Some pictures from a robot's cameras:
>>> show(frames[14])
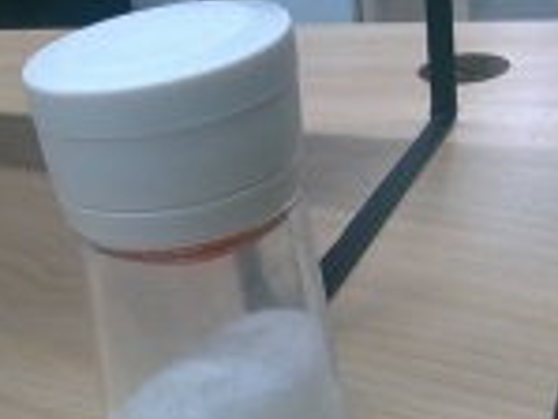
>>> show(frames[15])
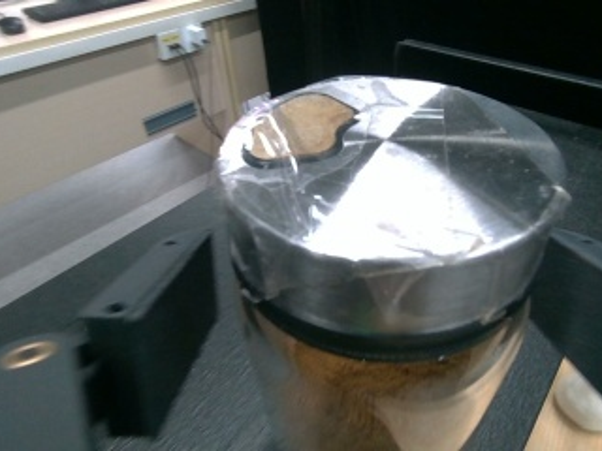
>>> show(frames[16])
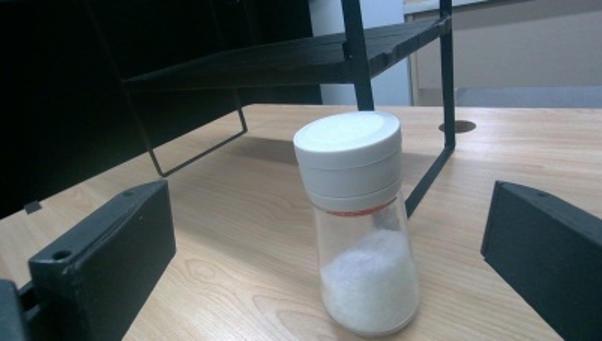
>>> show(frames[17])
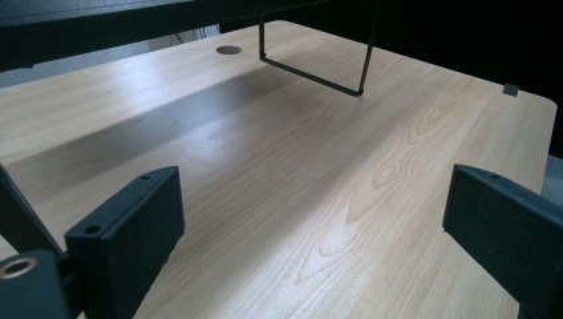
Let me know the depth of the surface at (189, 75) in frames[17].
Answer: about 51.9 cm
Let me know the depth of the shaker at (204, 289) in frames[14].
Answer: about 17.6 cm
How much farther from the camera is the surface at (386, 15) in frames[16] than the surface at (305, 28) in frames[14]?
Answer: 84.9 cm
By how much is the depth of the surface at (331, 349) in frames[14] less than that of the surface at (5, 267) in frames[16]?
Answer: 18.1 cm
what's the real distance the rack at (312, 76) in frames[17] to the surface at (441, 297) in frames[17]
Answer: about 42.8 cm
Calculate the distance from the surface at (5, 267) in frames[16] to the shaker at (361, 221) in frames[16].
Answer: about 45.2 cm
